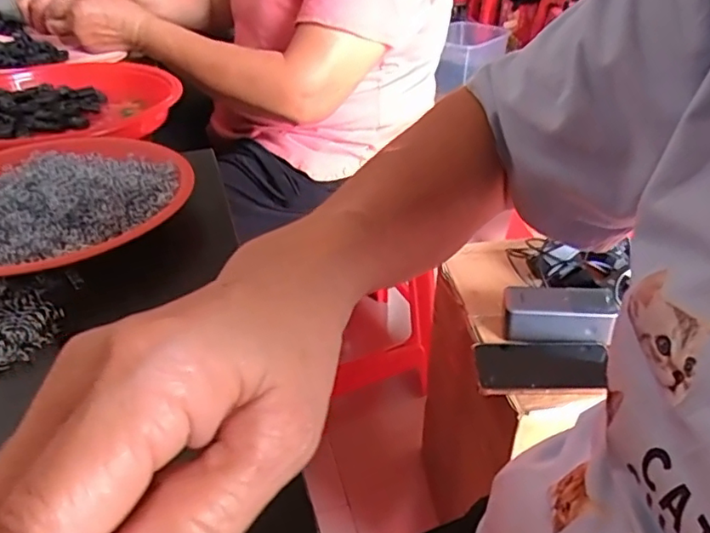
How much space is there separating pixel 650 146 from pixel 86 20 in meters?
0.776

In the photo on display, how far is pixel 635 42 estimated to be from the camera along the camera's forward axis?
24.8 cm

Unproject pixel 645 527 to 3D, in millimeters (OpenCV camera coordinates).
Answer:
(119, 107, 231)

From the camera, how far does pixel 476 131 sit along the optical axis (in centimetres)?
31.8

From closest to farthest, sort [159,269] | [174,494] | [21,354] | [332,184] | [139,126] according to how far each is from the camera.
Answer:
[174,494] → [21,354] → [159,269] → [139,126] → [332,184]

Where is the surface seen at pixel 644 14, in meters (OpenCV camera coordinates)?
(0.126, -0.110, 0.245)

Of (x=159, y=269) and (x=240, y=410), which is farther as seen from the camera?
(x=159, y=269)

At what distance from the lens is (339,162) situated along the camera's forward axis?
0.876 metres

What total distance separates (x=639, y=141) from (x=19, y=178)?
0.411 meters

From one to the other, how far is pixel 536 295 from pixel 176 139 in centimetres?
67.8

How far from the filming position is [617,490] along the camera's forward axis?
0.845ft

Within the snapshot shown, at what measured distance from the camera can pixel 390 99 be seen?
888 millimetres

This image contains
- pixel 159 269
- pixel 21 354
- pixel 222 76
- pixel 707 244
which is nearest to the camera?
pixel 707 244

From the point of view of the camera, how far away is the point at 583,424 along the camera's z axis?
0.368 metres

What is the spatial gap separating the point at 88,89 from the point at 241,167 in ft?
0.867

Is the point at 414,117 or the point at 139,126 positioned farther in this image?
the point at 414,117

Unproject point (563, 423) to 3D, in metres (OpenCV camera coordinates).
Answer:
(0.226, 0.170, 0.615)

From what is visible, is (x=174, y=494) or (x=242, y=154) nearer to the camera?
(x=174, y=494)

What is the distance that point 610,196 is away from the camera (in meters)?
0.290

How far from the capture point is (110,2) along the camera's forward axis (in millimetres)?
795

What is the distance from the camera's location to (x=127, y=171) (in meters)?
0.433

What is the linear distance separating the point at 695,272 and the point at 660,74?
0.088 m

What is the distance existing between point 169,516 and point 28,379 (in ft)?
0.723
